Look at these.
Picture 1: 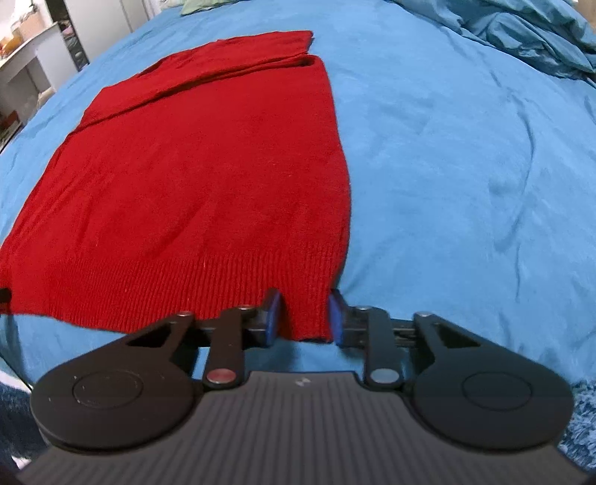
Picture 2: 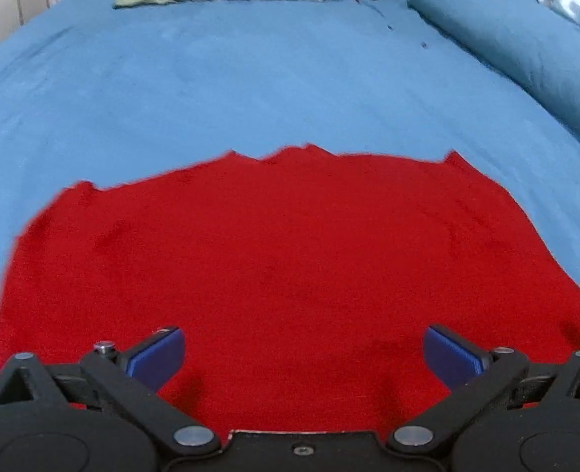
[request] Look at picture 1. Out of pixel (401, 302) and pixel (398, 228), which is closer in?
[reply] pixel (401, 302)
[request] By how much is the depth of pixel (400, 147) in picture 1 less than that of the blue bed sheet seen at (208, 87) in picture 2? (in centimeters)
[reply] 19.8
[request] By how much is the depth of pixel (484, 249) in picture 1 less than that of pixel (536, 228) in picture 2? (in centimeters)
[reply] 13.5
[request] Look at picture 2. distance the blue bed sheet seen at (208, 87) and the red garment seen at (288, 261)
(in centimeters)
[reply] 29.1
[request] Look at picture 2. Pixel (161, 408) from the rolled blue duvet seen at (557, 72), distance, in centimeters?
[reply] 66.6
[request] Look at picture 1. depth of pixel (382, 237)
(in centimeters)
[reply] 18.5
